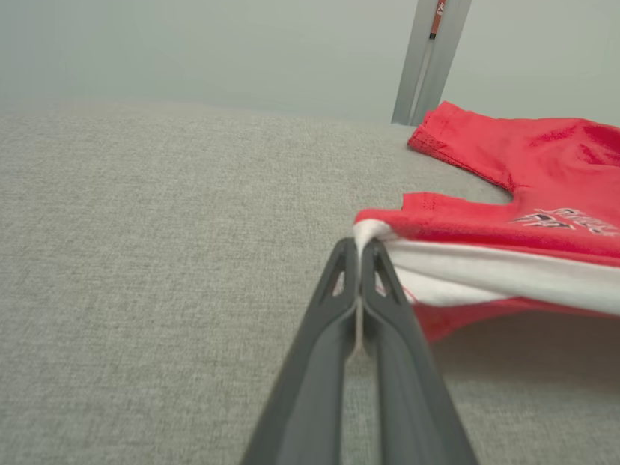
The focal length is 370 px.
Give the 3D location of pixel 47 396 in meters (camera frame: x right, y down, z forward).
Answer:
(-0.092, 0.058, 0.135)

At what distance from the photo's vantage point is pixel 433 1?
0.531 metres

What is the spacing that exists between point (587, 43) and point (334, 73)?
0.422m

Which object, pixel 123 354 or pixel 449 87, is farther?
pixel 449 87

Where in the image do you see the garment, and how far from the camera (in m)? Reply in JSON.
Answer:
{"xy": [615, 196], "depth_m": 0.240}

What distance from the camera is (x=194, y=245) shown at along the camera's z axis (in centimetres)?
19.1

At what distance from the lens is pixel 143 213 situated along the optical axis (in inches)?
8.24

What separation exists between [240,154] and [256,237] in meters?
0.090

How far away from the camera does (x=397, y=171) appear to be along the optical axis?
265mm

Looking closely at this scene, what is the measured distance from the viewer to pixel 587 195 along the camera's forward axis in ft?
0.807

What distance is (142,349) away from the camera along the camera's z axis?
0.149 metres

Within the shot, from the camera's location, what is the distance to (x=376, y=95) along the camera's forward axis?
628 mm

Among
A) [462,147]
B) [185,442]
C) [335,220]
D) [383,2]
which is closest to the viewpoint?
[185,442]

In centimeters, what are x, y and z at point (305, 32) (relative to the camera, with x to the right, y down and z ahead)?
(-0.5, -31.2, 56.8)

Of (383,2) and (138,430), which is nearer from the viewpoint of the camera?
(138,430)

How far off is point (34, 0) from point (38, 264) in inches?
22.76

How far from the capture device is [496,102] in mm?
620
